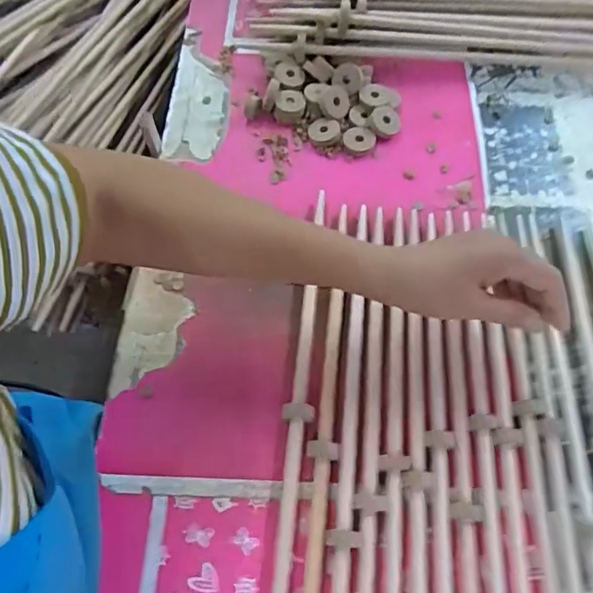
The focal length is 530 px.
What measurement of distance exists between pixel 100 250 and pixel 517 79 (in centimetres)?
52.7

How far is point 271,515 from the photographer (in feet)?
1.337

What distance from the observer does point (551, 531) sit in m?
0.401

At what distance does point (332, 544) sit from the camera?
15.21 inches

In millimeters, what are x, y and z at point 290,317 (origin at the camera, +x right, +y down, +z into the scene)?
(-6, 20, 496)

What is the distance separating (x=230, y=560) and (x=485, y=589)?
188mm

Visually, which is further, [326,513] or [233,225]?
[326,513]

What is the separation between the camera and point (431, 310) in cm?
38.9

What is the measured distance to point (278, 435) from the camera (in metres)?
0.436

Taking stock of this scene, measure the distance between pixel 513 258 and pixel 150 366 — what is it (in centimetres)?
30.6

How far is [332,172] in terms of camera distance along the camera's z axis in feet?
1.850

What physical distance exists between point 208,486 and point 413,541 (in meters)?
0.162

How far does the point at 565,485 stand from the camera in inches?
16.33

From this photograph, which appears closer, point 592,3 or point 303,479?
point 303,479

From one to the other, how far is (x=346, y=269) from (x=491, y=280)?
0.103 m

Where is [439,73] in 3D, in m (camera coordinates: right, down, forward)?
(0.165, -0.258, 0.614)

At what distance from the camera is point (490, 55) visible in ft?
2.047

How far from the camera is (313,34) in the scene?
0.612 m

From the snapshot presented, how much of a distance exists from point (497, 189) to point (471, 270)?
0.746 ft

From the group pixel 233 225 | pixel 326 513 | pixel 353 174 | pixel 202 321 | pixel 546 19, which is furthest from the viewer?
pixel 546 19

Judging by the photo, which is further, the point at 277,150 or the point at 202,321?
the point at 277,150

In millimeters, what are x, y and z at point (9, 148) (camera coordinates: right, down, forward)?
(-149, -77, 275)

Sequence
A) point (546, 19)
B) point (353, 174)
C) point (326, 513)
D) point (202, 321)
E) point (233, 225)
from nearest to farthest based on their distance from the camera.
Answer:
point (233, 225) < point (326, 513) < point (202, 321) < point (353, 174) < point (546, 19)
